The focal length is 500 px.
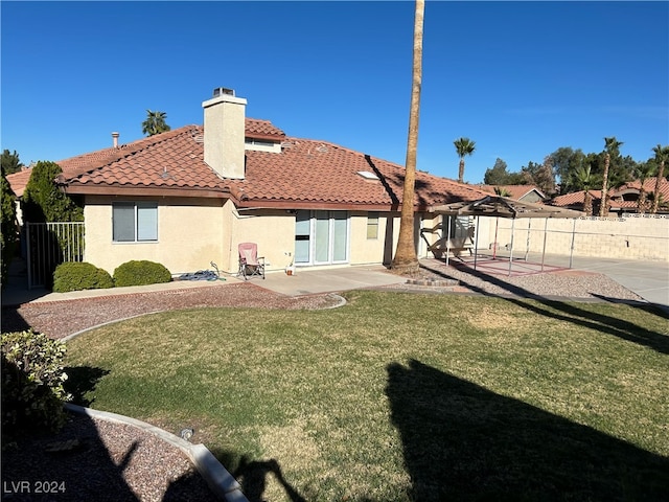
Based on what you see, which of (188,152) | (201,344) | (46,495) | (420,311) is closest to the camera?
(46,495)

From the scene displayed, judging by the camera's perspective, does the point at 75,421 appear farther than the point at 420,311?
No

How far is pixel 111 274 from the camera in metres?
14.8

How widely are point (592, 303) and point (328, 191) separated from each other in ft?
32.3

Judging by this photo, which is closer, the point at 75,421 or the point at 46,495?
the point at 46,495

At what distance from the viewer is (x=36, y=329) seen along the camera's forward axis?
31.2ft

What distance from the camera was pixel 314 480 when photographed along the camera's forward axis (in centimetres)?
454

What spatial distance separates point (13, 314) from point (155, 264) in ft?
14.7

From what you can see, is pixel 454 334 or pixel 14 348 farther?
pixel 454 334

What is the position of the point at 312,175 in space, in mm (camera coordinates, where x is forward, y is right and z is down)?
(20562, -925, -3120)

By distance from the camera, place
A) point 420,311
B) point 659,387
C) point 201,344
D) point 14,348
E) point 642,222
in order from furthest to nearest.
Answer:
point 642,222 → point 420,311 → point 201,344 → point 659,387 → point 14,348

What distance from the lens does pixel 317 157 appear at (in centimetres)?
2330

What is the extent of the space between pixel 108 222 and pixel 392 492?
12.8 meters

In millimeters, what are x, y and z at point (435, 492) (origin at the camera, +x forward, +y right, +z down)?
(4328, 874, 2088)

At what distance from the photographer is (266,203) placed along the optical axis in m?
16.5

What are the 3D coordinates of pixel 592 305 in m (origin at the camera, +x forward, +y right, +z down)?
(13.02, 6.71, 1.43)

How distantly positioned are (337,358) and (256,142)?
596 inches

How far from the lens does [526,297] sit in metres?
14.2

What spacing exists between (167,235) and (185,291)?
102 inches

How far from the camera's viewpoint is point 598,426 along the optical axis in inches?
226

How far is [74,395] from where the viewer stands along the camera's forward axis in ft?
20.4

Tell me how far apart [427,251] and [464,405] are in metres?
17.4

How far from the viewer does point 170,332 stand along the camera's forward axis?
9180mm
